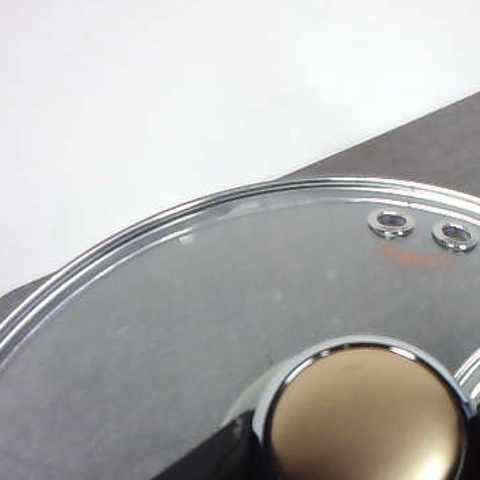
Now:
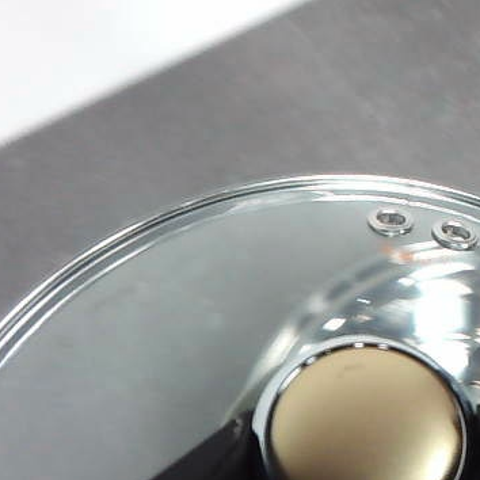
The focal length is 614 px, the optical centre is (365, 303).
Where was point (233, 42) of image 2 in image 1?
[426, 121]
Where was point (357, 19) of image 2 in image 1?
out of view
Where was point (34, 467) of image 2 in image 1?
hidden
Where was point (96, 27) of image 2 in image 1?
[317, 106]
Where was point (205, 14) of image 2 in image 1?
[406, 97]
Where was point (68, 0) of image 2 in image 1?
[299, 83]
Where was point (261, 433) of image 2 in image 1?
moved
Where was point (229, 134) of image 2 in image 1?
hidden
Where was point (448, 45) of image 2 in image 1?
out of view
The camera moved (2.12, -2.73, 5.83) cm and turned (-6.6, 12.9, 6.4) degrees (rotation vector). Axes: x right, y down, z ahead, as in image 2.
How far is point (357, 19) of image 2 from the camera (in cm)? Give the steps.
Same point in image 1: out of view, so can't triangulate
Estimated depth ≈ 72.4 cm
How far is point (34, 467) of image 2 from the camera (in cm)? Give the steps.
Same point in image 1: hidden, so can't triangulate
Estimated depth ≈ 15.2 cm
